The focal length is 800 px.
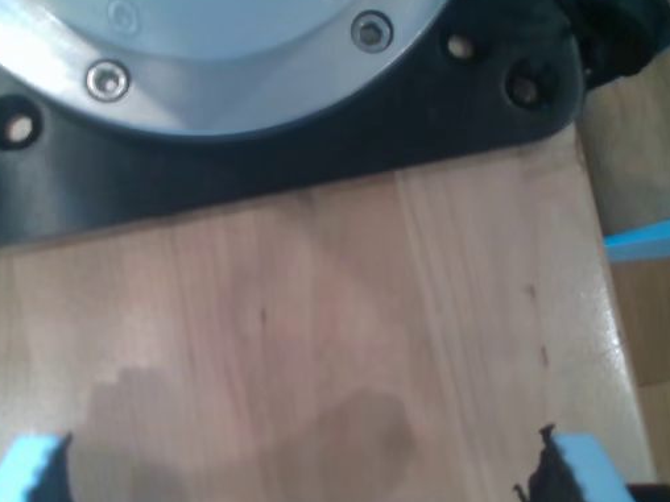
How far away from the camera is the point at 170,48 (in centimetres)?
12.6

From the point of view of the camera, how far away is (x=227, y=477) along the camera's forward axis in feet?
0.571

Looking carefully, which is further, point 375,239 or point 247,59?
point 375,239

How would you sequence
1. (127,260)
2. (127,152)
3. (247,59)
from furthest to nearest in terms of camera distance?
(127,260)
(127,152)
(247,59)

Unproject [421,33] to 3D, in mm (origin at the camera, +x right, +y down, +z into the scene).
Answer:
(17, -43, 159)

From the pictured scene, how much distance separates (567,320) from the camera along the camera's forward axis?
181mm

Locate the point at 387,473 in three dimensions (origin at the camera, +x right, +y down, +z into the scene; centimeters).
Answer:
(1.1, 4.9, 17.7)

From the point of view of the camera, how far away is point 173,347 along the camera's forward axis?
174mm

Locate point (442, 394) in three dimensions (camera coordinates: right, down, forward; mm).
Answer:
(24, 32, 179)

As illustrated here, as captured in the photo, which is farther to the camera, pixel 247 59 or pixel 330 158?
pixel 330 158

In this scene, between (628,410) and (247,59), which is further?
(628,410)

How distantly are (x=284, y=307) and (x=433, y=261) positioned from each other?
35mm

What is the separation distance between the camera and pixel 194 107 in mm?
155

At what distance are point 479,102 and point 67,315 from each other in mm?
100

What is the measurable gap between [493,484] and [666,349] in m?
0.855

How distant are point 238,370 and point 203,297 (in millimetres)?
18

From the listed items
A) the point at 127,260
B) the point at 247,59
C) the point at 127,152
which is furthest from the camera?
the point at 127,260

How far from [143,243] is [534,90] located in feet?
0.305

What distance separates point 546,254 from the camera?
0.596 ft

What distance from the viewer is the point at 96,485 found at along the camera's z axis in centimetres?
17.2

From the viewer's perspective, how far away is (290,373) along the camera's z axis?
0.176 m

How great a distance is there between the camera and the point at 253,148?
16.1cm
